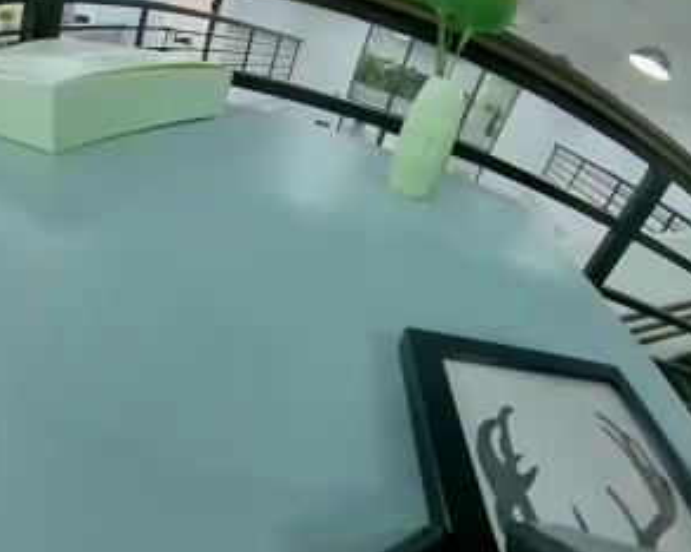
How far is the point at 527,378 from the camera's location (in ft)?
0.512

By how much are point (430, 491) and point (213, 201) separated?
0.234m

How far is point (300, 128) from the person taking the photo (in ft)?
1.769

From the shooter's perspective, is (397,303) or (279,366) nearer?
(279,366)

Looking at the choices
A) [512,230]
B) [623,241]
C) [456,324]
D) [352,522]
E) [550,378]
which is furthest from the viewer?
[623,241]

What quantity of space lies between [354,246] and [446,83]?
206 millimetres

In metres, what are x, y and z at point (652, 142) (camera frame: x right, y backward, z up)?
(0.618, -0.583, 0.333)

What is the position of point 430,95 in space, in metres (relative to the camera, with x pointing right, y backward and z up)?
(0.073, -0.343, 0.181)

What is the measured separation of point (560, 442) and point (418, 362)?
0.073 meters

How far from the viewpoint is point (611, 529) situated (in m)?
0.085

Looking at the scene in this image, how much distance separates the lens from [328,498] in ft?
0.329

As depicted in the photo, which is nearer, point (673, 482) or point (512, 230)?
point (673, 482)

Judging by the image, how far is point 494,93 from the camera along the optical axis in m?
5.679

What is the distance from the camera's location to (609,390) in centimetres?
16.2

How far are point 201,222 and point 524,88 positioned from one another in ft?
2.143

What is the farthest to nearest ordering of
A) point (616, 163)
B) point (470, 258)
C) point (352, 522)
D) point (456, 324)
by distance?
point (616, 163) > point (470, 258) > point (456, 324) > point (352, 522)

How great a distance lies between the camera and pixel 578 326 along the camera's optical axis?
239 millimetres

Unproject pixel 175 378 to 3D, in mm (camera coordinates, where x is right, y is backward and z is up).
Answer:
(-64, -132, -35)

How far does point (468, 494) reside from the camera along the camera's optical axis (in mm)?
97

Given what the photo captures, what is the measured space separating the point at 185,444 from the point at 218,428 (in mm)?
12

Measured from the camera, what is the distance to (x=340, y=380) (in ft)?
0.478

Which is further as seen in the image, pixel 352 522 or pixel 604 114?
pixel 604 114

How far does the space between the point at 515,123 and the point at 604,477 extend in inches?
257.88
